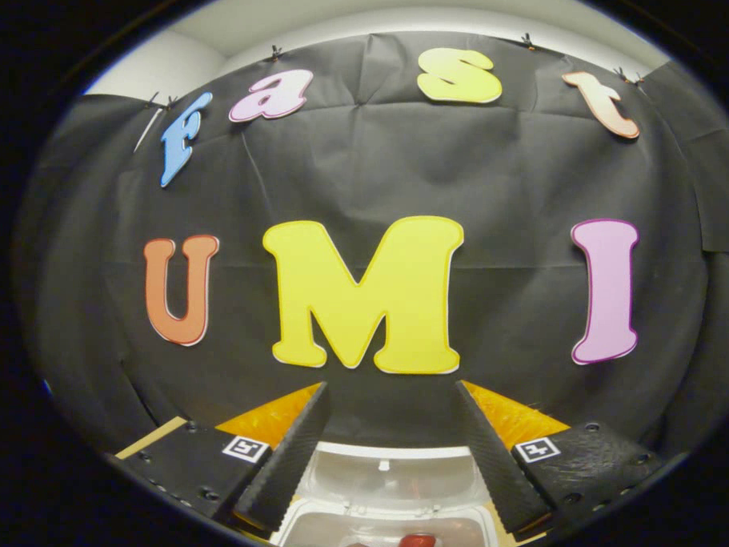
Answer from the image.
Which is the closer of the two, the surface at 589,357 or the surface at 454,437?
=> The surface at 589,357.
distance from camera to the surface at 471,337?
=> 0.38 m.
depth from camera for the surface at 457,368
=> 0.38 m.
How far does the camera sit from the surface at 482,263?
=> 0.37 m.
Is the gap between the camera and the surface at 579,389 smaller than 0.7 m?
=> Yes.
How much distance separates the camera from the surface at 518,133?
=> 0.35 m.
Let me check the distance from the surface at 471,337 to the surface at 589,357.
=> 0.24 m.
